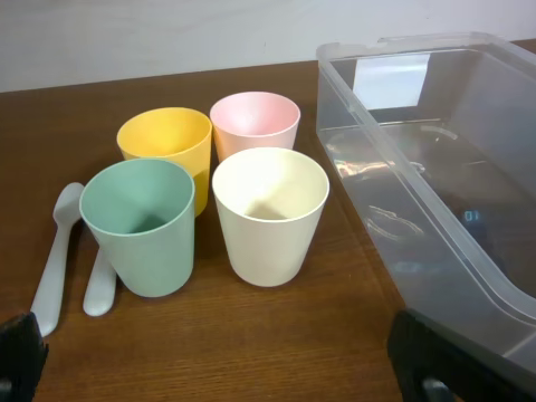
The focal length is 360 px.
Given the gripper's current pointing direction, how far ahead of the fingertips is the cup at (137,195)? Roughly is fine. Roughly 18 centimeters.
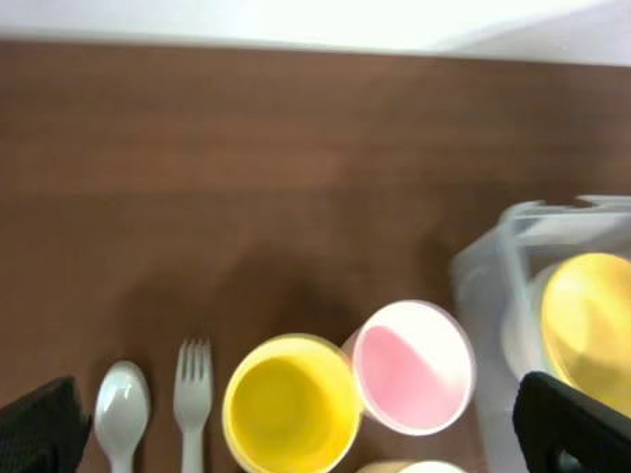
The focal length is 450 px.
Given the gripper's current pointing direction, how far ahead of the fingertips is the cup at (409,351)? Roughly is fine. Roughly 17 centimeters.
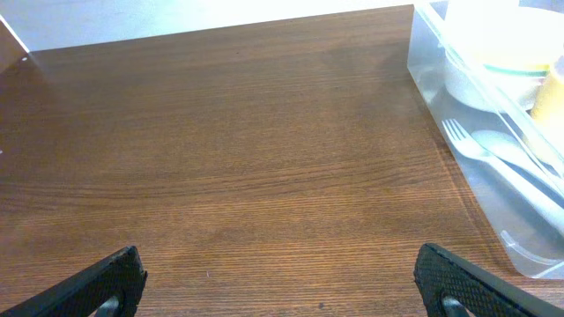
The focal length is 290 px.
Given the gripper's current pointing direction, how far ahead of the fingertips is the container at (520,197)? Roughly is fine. Roughly 9 centimeters.
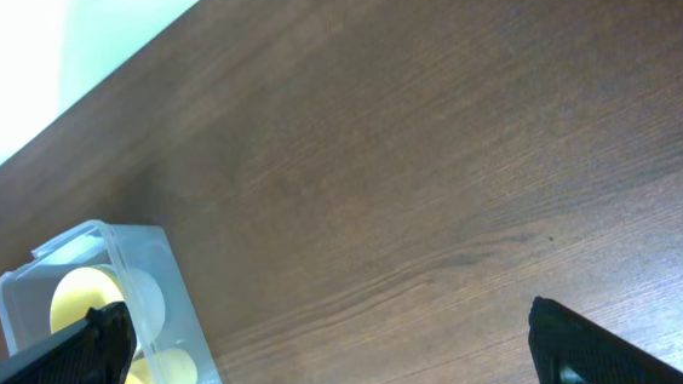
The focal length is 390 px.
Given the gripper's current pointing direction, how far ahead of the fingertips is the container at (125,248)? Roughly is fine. Roughly 27 centimeters.
